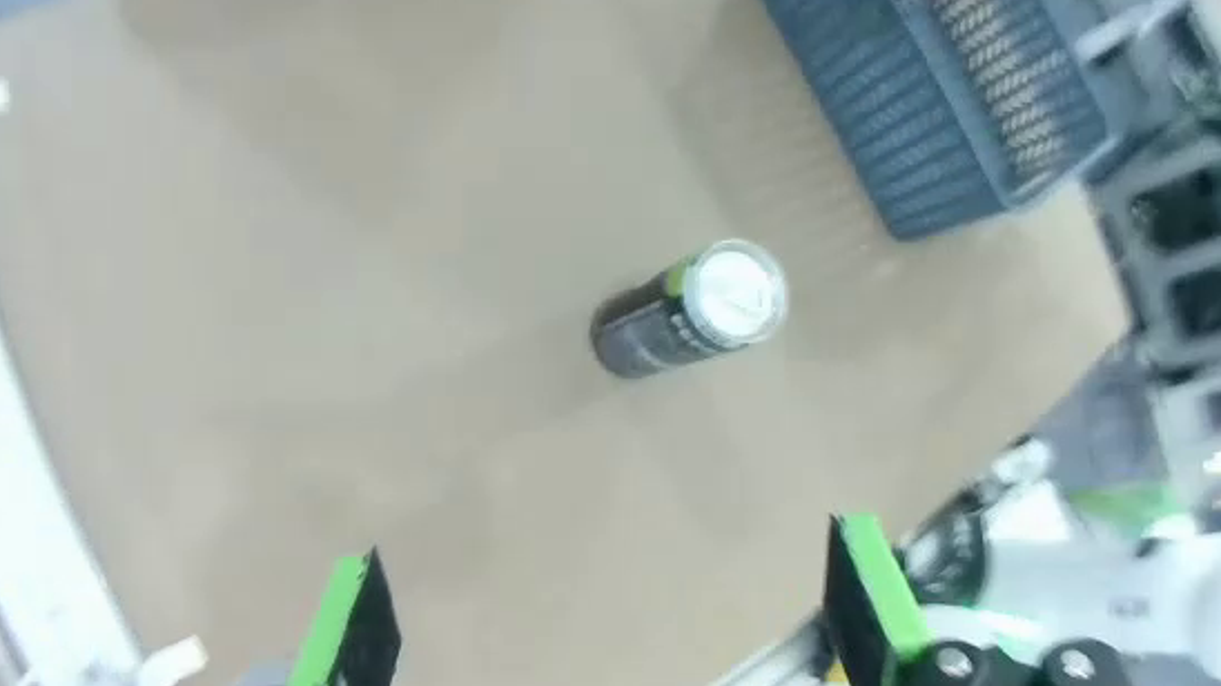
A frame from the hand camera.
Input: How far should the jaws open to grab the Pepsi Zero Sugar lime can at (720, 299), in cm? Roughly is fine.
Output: 5 cm.
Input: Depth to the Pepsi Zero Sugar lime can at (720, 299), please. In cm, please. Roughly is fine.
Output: 40 cm.
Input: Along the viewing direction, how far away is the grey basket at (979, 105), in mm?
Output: 693 mm.
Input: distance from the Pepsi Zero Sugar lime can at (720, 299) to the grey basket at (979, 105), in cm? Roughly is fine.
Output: 47 cm.
